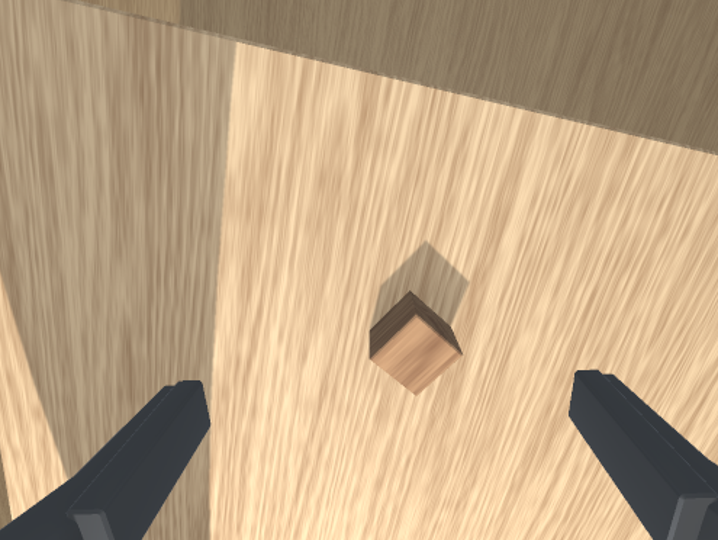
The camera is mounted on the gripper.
- camera to the spot at pixel x=343, y=362 distance pls
- 0.277 m
- I'd like to know which is nearer the camera: the cube at x=414, y=344 or the spot at pixel x=182, y=321.
- The cube at x=414, y=344
- What distance separates the cube at x=414, y=344 from the spot at pixel x=605, y=501?
- 0.244 m
- what depth is the spot at pixel x=343, y=385 at
- 0.283 m
- need distance the spot at pixel x=45, y=379 to the spot at pixel x=343, y=385
- 0.199 m
- I want to know how far the spot at pixel x=45, y=379 is from the camera.
- 0.285 m
- Need depth of the spot at pixel x=679, y=369 from the camera.
- 0.274 m
- How long would a straight line from the spot at pixel x=679, y=369 to the spot at pixel x=182, y=321 be?
- 0.346 m
